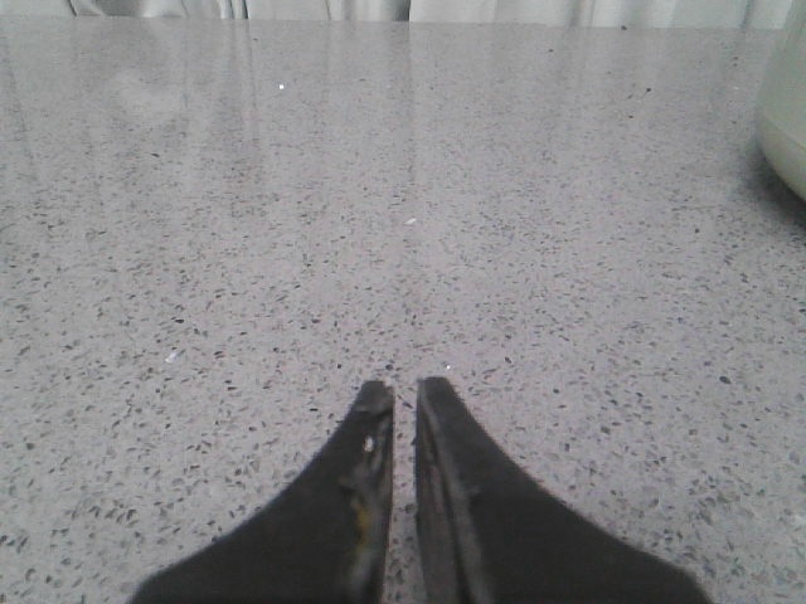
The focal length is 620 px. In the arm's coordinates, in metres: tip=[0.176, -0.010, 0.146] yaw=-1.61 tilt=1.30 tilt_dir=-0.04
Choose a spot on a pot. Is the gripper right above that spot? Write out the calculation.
Pot: at (783, 101)
Going straight down, the gripper lands at: (392, 570)
Gap right in the image: about 0.160 m
Gap up in the image: about 0.182 m
Image right, in the arm's axes = (cos(yaw), sin(yaw)) = (cos(-1.61), sin(-1.61)) = (-0.039, -0.999)
Image up, in the arm's axes = (-sin(yaw), cos(yaw)) = (0.999, -0.039)
Move = gap right * image right + gap up * image up = 0.160 * (-0.039, -0.999) + 0.182 * (0.999, -0.039) = (0.176, -0.167) m
Goal = tip + move = (0.176, -0.010) + (0.176, -0.167) = (0.352, -0.177) m
Length of the move = sqrt(0.176^2 + (-0.167)^2) = 0.243 m
Lined up (within 0.02 m)? 0.243 >= 0.02, so no
